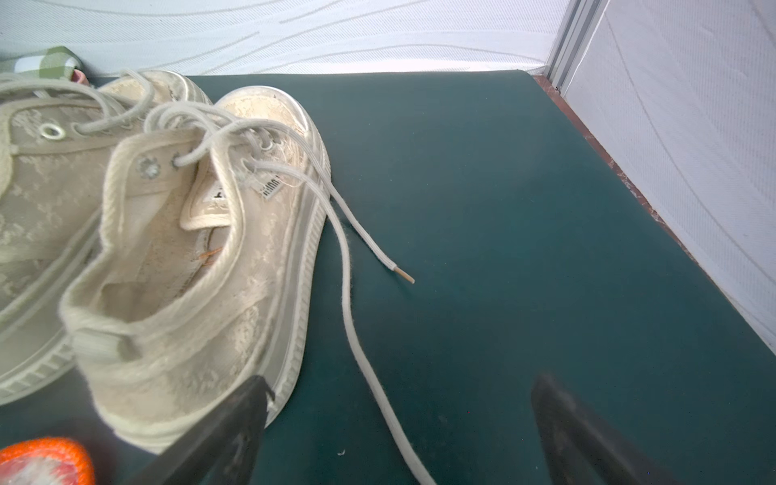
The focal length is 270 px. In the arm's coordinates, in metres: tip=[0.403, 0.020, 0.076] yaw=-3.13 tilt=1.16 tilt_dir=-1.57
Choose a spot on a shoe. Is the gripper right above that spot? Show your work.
Shoe: at (184, 310)
Where the gripper would land: (389, 423)
Offset right in the image: about -0.080 m
Offset up in the image: about 0.024 m
Image right, in the arm's axes = (cos(yaw), sin(yaw)) = (cos(-3.13), sin(-3.13)) = (-1.000, -0.012)
Image up, in the arm's axes = (-sin(yaw), cos(yaw)) = (0.012, -1.000)
Move = offset right * image right + offset up * image up = -0.080 * (-1.000, -0.012) + 0.024 * (0.012, -1.000) = (0.080, -0.023) m
New position = tip + move = (0.403, 0.020) + (0.080, -0.023) = (0.483, -0.003) m
Length of the move = sqrt(0.080^2 + (-0.023)^2) = 0.083 m
Lined up (within 0.02 m)? 0.083 >= 0.02, so no
